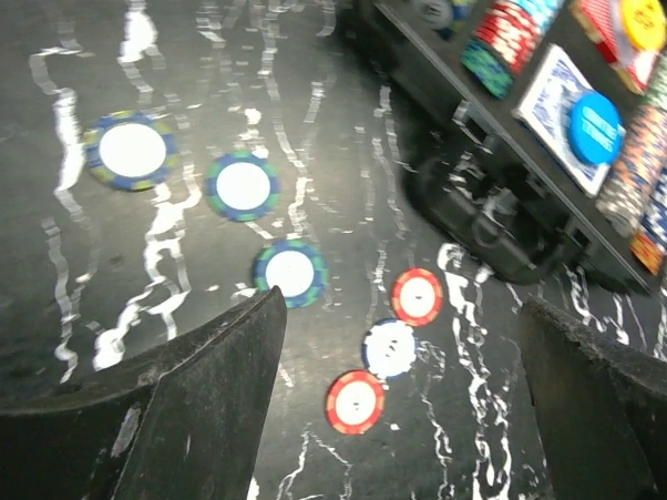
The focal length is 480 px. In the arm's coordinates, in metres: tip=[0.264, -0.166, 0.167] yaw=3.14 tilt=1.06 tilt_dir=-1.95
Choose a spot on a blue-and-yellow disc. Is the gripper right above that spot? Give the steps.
Blue-and-yellow disc: at (132, 156)
Where the gripper would land: (258, 289)
Offset right in the image ≈ -0.067 m
Offset up in the image ≈ 0.068 m
Image right, in the arm's axes = (cos(yaw), sin(yaw)) = (cos(3.14), sin(3.14)) = (-1.000, 0.002)
Image up, in the arm's axes = (-sin(yaw), cos(yaw)) = (-0.002, -1.000)
Move = offset right × image right + offset up × image up = -0.067 × (-1.000, 0.002) + 0.068 × (-0.002, -1.000) = (0.067, -0.068) m
Goal = tip + move = (0.264, -0.166) + (0.067, -0.068) = (0.331, -0.234) m
Length of the move = √(0.067² + (-0.068)²) = 0.095 m
Lined up (within 0.02 m)? 0.095 ≥ 0.02, so no
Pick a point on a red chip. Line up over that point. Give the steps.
Red chip: at (416, 292)
Where the gripper would land: (258, 289)
Offset right in the image ≈ 0.108 m
Offset up in the image ≈ -0.003 m
Image right, in the arm's axes = (cos(yaw), sin(yaw)) = (cos(3.14), sin(3.14)) = (-1.000, 0.002)
Image up, in the arm's axes = (-sin(yaw), cos(yaw)) = (-0.002, -1.000)
Move = offset right × image right + offset up × image up = 0.108 × (-1.000, 0.002) + (-0.003) × (-0.002, -1.000) = (-0.108, 0.003) m
Goal = tip + move = (0.264, -0.166) + (-0.108, 0.003) = (0.156, -0.163) m
Length of the move = √((-0.108)² + 0.003²) = 0.108 m
Lined up before the move (within 0.02 m)? 0.108 ≥ 0.02, so no
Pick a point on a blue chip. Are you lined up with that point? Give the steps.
Blue chip: at (595, 139)
Where the gripper would land: (258, 289)
Offset right in the image ≈ 0.205 m
Offset up in the image ≈ 0.101 m
Image right, in the arm's axes = (cos(yaw), sin(yaw)) = (cos(3.14), sin(3.14)) = (-1.000, 0.002)
Image up, in the arm's axes = (-sin(yaw), cos(yaw)) = (-0.002, -1.000)
Move = offset right × image right + offset up × image up = 0.205 × (-1.000, 0.002) + 0.101 × (-0.002, -1.000) = (-0.205, -0.101) m
Goal = tip + move = (0.264, -0.166) + (-0.205, -0.101) = (0.059, -0.267) m
Length of the move = √((-0.205)² + (-0.101)²) = 0.229 m
Lined up (within 0.02 m)? 0.229 ≥ 0.02, so no
